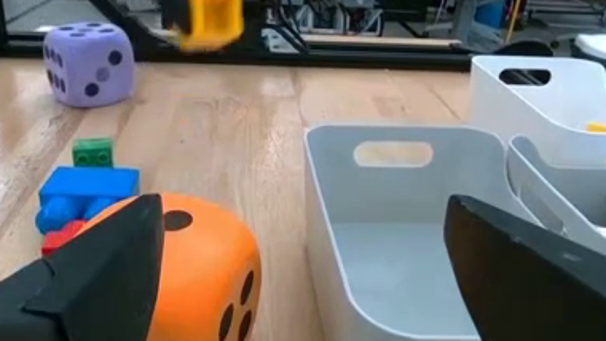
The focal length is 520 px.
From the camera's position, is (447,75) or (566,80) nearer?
(566,80)

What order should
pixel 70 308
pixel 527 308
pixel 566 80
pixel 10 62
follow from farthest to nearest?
pixel 10 62 > pixel 566 80 > pixel 527 308 > pixel 70 308

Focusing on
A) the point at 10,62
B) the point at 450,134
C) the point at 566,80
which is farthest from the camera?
the point at 10,62

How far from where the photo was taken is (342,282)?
22.4cm

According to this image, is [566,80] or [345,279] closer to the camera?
[345,279]

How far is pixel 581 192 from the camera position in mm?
392

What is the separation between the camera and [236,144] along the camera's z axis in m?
0.50

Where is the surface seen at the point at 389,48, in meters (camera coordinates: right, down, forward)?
(0.130, -0.186, 0.781)

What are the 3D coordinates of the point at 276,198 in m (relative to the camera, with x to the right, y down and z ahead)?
(-0.022, 0.022, 0.423)

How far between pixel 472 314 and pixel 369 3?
92.53 inches

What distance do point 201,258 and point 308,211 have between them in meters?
0.13

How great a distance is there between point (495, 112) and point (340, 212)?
200 mm

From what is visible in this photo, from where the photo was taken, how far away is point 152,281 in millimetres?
95

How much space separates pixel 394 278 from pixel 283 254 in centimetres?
7.6

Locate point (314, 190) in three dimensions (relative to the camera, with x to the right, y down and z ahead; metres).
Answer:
(0.006, 0.011, 0.292)

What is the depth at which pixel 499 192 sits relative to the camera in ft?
1.18

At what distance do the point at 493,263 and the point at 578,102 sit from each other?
1.761 ft

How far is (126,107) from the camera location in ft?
1.83

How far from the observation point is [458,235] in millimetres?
105

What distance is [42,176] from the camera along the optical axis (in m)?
0.42

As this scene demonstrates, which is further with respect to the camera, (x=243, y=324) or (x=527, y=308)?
(x=243, y=324)

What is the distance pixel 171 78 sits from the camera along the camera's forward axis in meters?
0.64

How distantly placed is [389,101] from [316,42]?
0.20 metres
